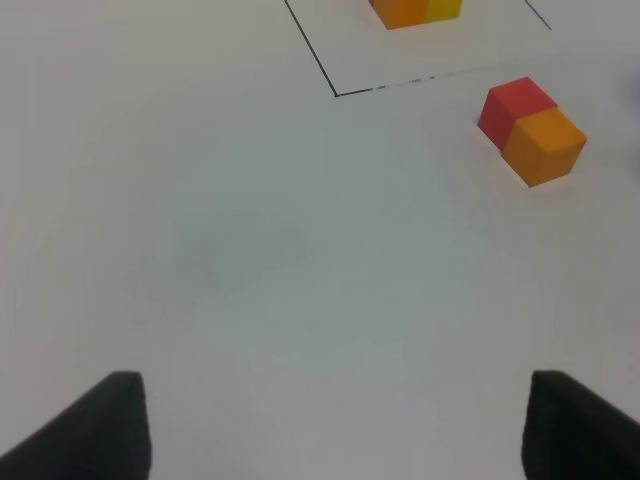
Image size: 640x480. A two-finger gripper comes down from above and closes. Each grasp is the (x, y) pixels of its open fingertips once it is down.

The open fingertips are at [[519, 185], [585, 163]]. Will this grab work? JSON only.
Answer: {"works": true}

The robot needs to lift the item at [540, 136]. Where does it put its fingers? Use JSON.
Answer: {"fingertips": [[471, 115], [545, 185]]}

